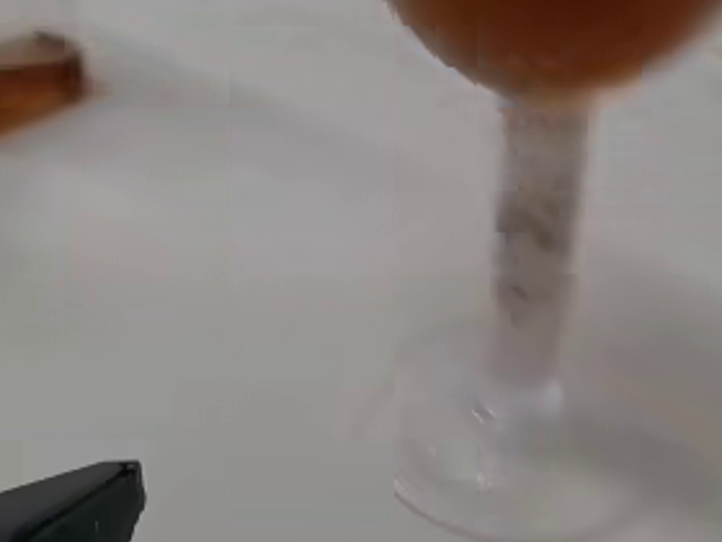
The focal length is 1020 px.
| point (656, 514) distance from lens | 7.8 inches |
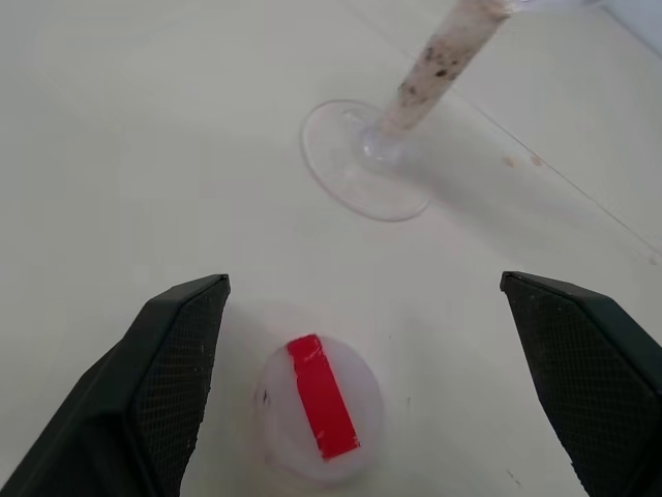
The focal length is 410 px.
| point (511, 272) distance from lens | 3.9 inches |
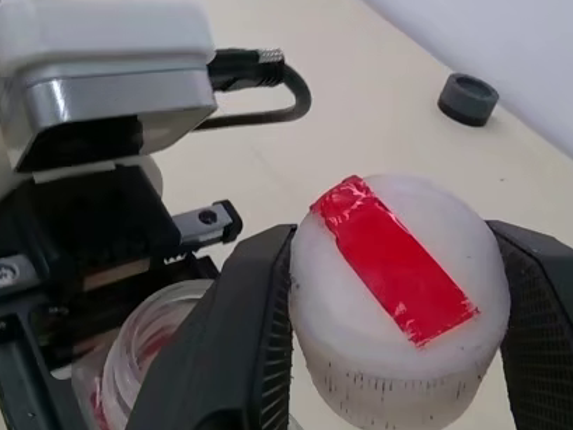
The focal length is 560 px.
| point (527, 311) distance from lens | 3.0 inches |
